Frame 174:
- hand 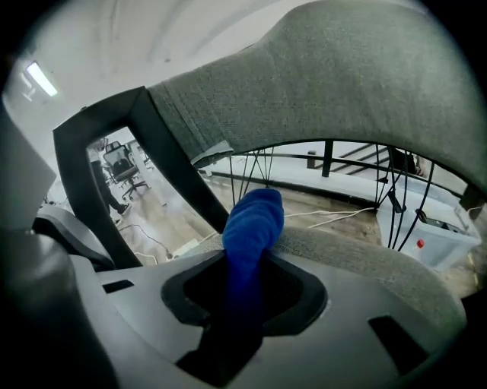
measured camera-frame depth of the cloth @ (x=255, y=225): 0.104 metres
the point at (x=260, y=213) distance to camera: 0.114 metres
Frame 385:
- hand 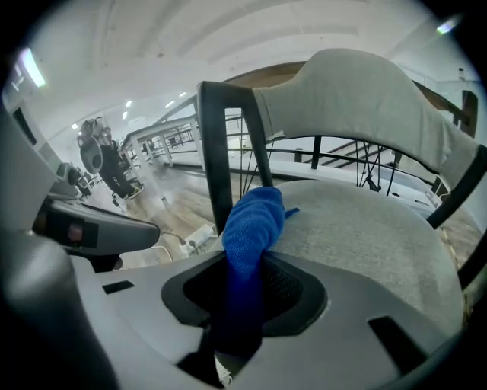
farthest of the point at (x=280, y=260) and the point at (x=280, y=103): The point at (x=280, y=103)
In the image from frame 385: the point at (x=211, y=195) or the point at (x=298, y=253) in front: The point at (x=298, y=253)
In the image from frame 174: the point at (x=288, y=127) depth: 0.130 metres
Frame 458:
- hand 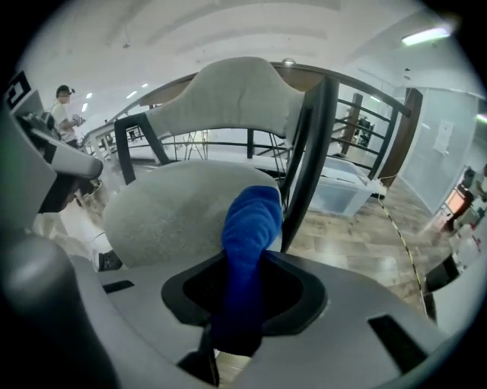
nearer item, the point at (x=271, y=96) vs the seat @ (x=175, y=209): The seat @ (x=175, y=209)
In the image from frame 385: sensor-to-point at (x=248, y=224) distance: 0.105 metres
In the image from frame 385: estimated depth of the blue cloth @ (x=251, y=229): 0.102 metres
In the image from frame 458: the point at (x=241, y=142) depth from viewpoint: 1.173 metres
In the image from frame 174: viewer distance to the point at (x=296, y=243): 0.115 metres
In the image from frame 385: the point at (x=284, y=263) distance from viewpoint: 0.071 metres
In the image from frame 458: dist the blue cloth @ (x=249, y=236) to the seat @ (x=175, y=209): 0.149 metres
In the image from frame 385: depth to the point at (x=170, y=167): 2.083 metres
